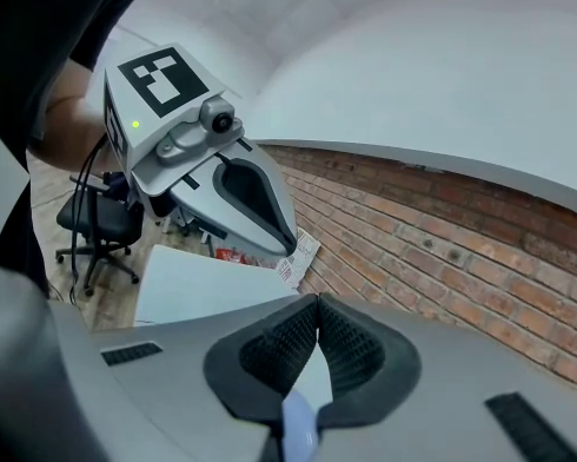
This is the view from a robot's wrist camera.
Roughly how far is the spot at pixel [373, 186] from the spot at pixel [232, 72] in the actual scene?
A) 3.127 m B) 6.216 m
A
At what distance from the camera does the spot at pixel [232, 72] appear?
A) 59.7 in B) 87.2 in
B
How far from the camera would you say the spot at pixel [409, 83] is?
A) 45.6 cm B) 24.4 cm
A
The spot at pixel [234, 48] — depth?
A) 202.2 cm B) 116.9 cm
A
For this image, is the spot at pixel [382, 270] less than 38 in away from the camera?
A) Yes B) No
A
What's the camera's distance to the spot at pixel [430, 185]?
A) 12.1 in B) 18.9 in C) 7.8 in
B
